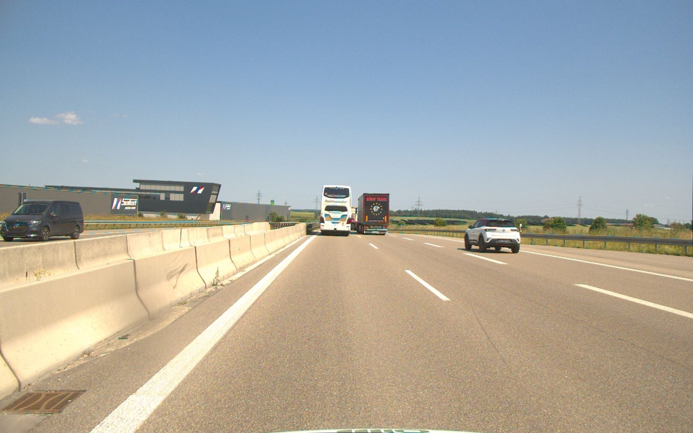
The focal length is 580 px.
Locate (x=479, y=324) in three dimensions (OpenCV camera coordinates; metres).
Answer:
(1.84, 1.53, 8.40)

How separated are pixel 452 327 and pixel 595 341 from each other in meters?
1.85

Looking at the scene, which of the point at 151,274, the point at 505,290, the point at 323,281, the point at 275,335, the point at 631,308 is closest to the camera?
the point at 275,335

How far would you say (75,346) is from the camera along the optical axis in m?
6.09

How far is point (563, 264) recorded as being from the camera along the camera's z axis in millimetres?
19630

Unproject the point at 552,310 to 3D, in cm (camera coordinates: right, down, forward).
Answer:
(336, 156, 977)

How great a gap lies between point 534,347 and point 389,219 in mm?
49629

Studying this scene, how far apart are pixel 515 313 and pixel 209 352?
5125 millimetres

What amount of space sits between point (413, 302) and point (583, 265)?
1161 cm

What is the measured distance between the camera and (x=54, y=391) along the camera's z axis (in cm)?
496

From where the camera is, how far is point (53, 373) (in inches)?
216

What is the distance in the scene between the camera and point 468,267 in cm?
1824

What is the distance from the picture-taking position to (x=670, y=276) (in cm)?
1584

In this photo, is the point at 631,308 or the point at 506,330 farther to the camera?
the point at 631,308

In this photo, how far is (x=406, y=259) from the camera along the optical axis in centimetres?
2090

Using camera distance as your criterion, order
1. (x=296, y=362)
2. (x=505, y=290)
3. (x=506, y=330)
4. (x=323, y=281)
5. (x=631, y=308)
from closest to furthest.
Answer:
(x=296, y=362), (x=506, y=330), (x=631, y=308), (x=505, y=290), (x=323, y=281)

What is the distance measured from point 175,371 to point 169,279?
441 cm

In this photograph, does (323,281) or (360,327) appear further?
(323,281)

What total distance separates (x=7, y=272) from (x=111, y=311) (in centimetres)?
332

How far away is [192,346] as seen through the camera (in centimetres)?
678

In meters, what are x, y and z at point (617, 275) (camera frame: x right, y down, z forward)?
(7.37, 1.64, 16.20)

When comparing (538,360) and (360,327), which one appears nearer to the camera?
(538,360)

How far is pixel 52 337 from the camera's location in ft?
18.9
